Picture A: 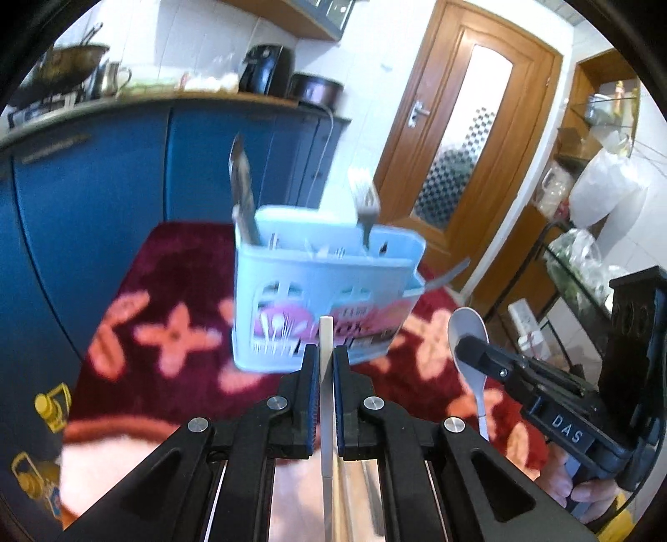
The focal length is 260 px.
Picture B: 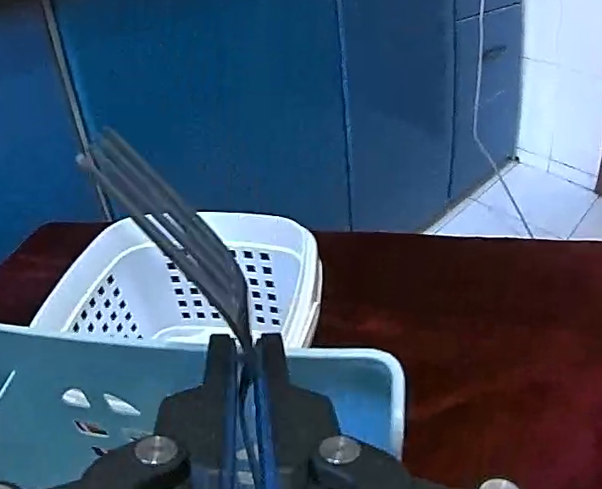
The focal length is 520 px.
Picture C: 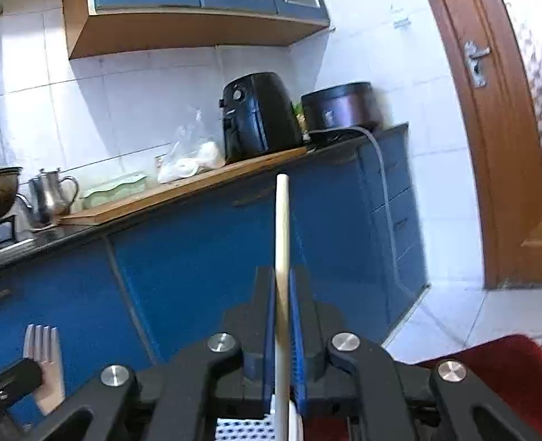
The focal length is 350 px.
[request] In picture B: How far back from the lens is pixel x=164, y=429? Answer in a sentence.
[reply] The range from the camera to pixel x=164, y=429 is 8.6 centimetres.
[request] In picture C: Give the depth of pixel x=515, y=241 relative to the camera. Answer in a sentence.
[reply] Seen from the camera, pixel x=515, y=241 lies at a depth of 116.9 centimetres.
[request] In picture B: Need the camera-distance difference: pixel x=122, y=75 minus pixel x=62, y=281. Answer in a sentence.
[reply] The additional distance from the camera to pixel x=122, y=75, beyond pixel x=62, y=281, is 35.8 centimetres.
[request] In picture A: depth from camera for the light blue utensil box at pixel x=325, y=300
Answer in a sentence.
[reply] The distance from the camera to the light blue utensil box at pixel x=325, y=300 is 20.8 centimetres.
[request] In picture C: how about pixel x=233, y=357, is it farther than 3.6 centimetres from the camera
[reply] yes
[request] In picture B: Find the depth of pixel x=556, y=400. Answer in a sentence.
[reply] The photo places pixel x=556, y=400 at a depth of 26.0 centimetres.
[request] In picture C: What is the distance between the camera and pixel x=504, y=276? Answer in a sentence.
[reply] The camera is separated from pixel x=504, y=276 by 124.1 centimetres.
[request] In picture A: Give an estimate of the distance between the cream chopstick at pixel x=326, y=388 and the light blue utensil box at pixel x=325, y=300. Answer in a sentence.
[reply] The distance separating the cream chopstick at pixel x=326, y=388 and the light blue utensil box at pixel x=325, y=300 is roughly 10.2 centimetres.
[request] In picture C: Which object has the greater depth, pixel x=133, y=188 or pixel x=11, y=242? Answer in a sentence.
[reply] Between pixel x=133, y=188 and pixel x=11, y=242, the more distant from the lens is pixel x=133, y=188.
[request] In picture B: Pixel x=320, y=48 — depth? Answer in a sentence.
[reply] The distance between the lens and pixel x=320, y=48 is 82.6 centimetres.
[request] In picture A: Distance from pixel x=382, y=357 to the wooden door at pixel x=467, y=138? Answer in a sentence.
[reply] The distance from the wooden door at pixel x=467, y=138 to pixel x=382, y=357 is 149.9 centimetres.
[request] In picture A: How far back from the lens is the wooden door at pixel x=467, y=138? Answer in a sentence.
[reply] In camera coordinates, the wooden door at pixel x=467, y=138 has a depth of 117.5 centimetres.
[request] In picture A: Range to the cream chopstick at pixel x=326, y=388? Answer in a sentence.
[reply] The estimated depth of the cream chopstick at pixel x=326, y=388 from the camera is 11.3 centimetres.
